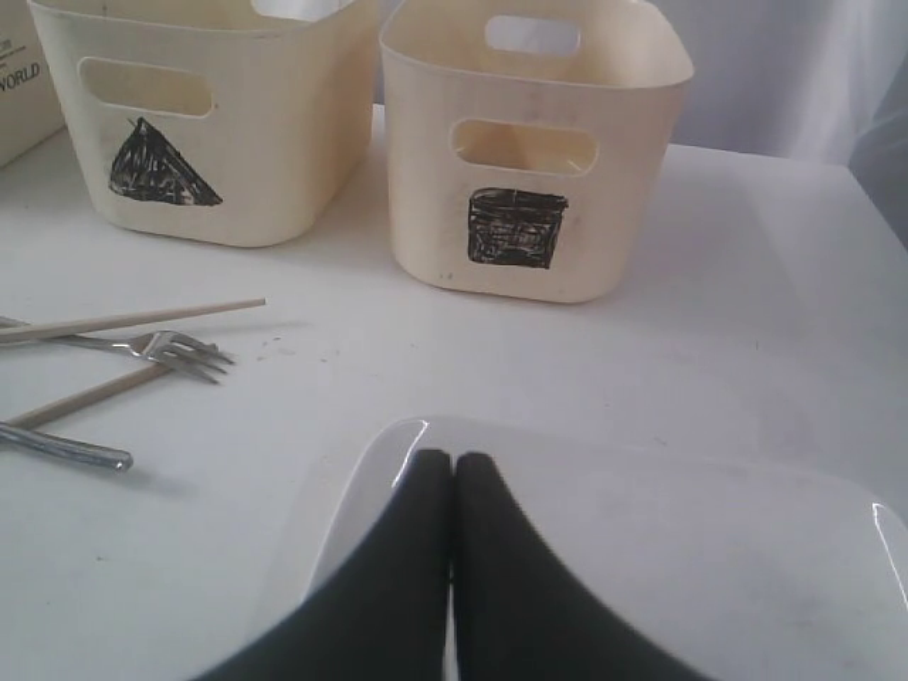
in my own camera frame should I move up or down so I'm pointing straight at the white plate @ (758,571) -> Down
How much approach distance remains between the fingertips and the wooden chopstick @ (36,332)? Measure in cm. -> 27.1 cm
How far forward until the jaws are level with the white plate @ (758,571)? Measure in cm. -> 14.5 cm
Camera view: the wooden chopstick @ (36,332) left or right of the gripper? -> Left
